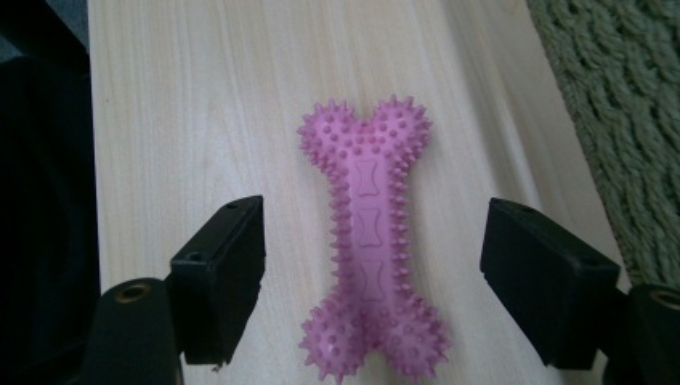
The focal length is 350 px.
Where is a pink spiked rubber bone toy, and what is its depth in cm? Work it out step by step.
Location: (374, 316)
Opposite edges: (370, 119), (375, 349)
Size in the image = √((375 - 370)² + (349 - 119)²) = 230 px
Actual size ≈ 9.4 cm
Depth = focal length · actual size / size in the image = 350 · 9.4 / 230 = 14.3 cm
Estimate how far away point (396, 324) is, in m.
0.131
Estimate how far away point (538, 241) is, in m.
0.077
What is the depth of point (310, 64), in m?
0.189
